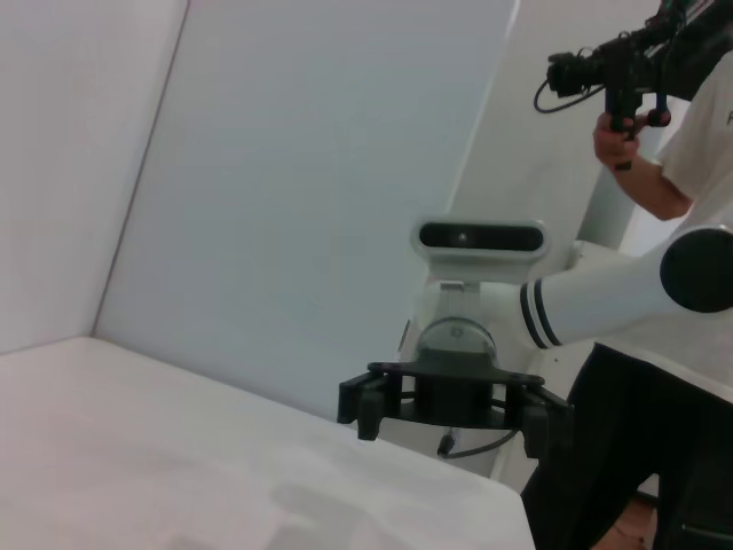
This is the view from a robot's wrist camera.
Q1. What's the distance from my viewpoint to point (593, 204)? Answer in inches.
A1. 87 in.

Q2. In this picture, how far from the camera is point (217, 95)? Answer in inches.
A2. 35 in.

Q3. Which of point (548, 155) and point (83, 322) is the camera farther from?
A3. Point (548, 155).

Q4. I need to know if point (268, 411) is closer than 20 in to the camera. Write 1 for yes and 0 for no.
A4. 0

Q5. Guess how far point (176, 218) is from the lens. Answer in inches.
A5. 35 in.

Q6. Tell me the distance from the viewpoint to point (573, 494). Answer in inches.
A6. 44 in.

